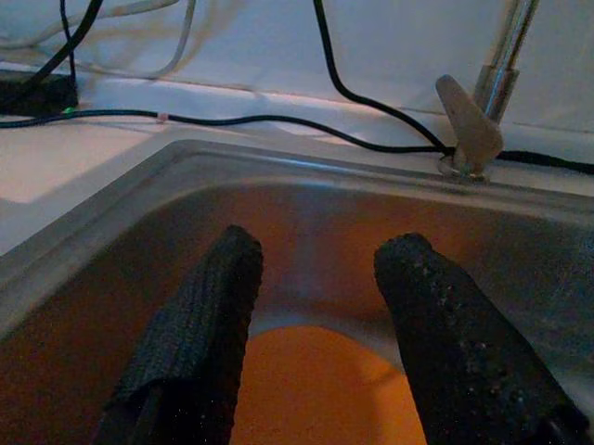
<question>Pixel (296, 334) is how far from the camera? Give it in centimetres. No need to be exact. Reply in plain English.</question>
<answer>Pixel (296, 334) sits 36 centimetres from the camera.</answer>
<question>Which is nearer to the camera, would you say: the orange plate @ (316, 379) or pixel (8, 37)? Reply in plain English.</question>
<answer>Between the orange plate @ (316, 379) and pixel (8, 37), the one that comes first in depth is the orange plate @ (316, 379).</answer>
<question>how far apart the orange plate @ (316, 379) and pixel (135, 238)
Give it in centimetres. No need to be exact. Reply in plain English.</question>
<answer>Taking depth into account, the orange plate @ (316, 379) and pixel (135, 238) are 20 centimetres apart.</answer>
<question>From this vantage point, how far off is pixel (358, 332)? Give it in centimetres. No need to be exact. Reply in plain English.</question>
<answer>The camera is separated from pixel (358, 332) by 36 centimetres.</answer>
